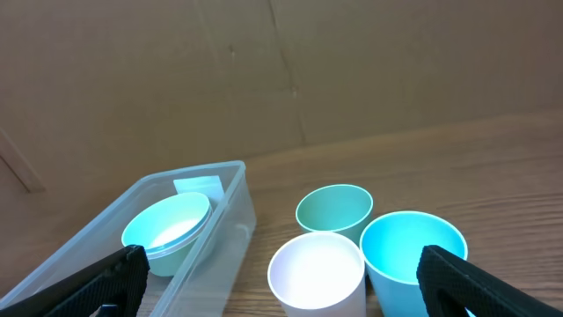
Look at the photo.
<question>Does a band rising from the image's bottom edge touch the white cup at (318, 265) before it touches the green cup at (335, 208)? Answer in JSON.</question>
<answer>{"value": "yes"}</answer>
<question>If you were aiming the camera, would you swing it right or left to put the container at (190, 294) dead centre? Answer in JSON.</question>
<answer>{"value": "left"}</answer>
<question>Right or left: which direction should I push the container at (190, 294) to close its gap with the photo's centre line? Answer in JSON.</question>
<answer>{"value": "right"}</answer>
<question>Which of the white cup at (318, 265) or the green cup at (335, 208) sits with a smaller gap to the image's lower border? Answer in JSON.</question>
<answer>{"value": "the white cup"}</answer>
